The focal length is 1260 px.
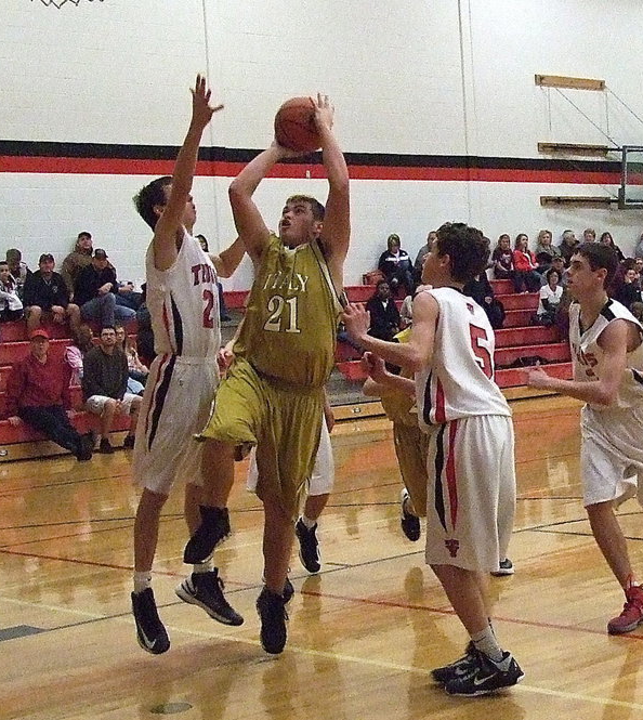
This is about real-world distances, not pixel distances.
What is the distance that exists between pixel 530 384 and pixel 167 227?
1482 millimetres

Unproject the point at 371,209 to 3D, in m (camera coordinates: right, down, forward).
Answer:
(0.74, -2.23, 18.70)

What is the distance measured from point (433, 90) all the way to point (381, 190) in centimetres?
194

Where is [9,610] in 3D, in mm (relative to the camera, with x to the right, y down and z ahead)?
(-1520, 1217, 6122)

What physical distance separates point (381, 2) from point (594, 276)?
1460cm

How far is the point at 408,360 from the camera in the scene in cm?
425

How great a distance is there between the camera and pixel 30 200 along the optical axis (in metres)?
15.3

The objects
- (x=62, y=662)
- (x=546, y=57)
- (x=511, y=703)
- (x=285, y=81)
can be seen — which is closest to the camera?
(x=511, y=703)

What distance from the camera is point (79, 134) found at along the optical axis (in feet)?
52.0

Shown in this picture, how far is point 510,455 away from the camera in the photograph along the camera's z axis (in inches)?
175

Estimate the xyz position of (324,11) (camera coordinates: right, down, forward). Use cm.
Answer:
(4, -502, 1820)

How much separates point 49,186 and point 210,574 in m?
11.3

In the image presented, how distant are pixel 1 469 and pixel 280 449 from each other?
792 centimetres

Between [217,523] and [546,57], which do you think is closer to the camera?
[217,523]

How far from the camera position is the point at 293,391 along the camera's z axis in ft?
15.6

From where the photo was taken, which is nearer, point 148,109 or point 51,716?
point 51,716

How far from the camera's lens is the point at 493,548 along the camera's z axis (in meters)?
4.32

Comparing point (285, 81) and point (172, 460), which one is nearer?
point (172, 460)

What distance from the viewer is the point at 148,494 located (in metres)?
4.93

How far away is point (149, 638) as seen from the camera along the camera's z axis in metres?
4.82

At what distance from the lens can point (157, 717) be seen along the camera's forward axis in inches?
167

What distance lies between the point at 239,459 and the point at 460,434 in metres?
0.90

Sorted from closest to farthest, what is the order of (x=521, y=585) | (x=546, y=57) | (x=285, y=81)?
1. (x=521, y=585)
2. (x=285, y=81)
3. (x=546, y=57)
